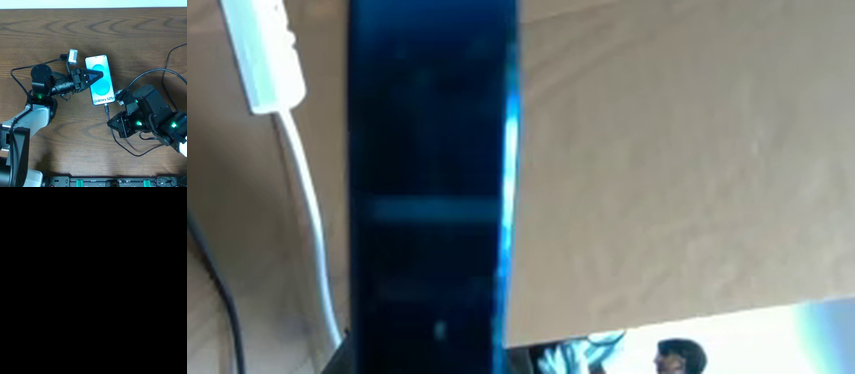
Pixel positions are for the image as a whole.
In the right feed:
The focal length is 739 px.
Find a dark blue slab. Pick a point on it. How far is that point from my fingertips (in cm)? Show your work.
Where the fingertips would meet: at (422, 365), depth: about 9.5 cm
Dark blue slab: at (430, 153), depth: about 5.5 cm
Ahead = object depth - fingertip depth = 5.5 - 9.5 = -4.0 cm
Right of the fingertips: about 0.1 cm
Down from the fingertips: about -3.0 cm
Straight-line distance = sqrt(ahead^2 + right^2 + down^2) = sqrt((-4.0)^2 + 0.1^2 + (-3.0)^2) = 5.0 cm
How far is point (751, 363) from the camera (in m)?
3.02
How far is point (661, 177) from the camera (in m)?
0.91
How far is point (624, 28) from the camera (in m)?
0.89
